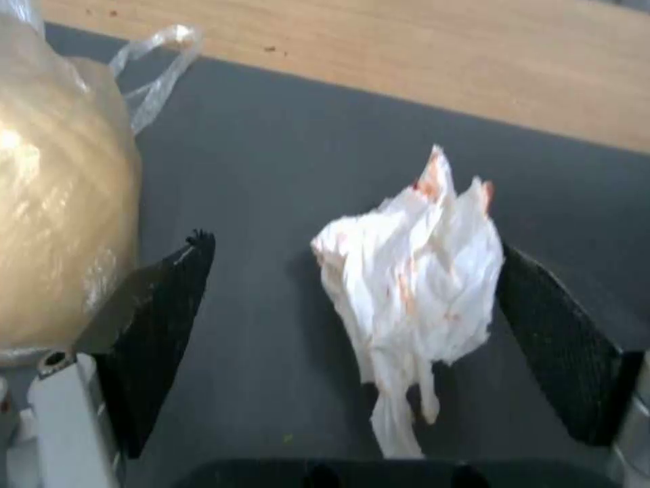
Q1. is the spot at pixel (237, 285) nearer to camera compared to the spot at pixel (459, 88)
A1. Yes

Q2. In this picture, how far from the camera is the spot at pixel (228, 341) in m?
A2. 0.119 metres

Q3. Is distance camera to the spot at pixel (189, 404) smaller than 0.21 metres?
A3. Yes

Q4. How far does the spot at pixel (237, 285) sit from the spot at pixel (459, 88) in m?
A4. 0.202 metres

Q5. Can you tell how far the spot at pixel (15, 135) is from the camera in m?
A5. 0.088 metres

Q6. Which is nearer in depth, the spot at pixel (562, 242) or the spot at pixel (428, 297)?
A6. The spot at pixel (428, 297)

